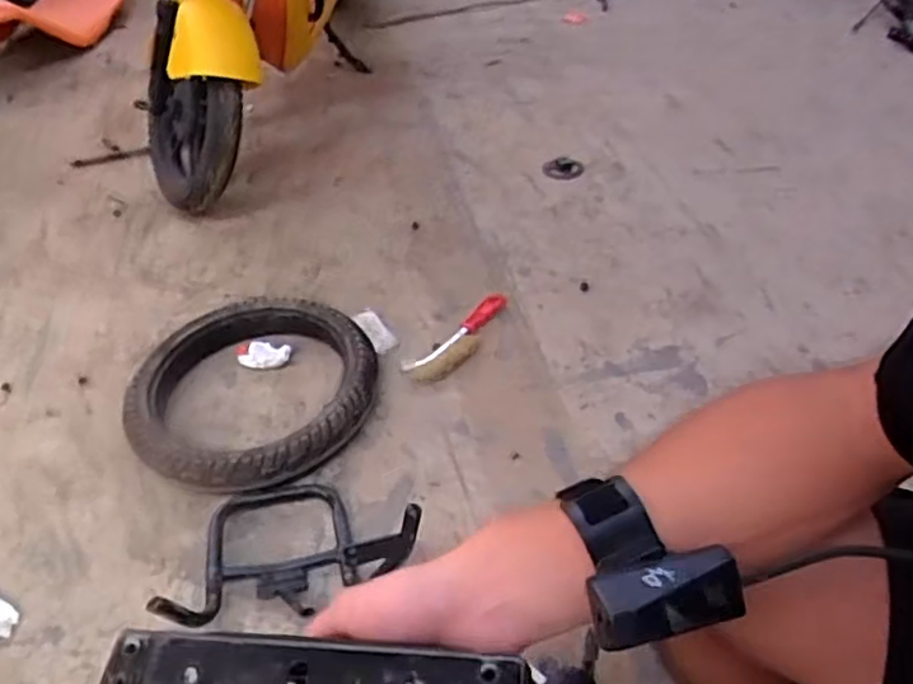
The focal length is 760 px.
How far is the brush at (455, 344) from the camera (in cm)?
121.0
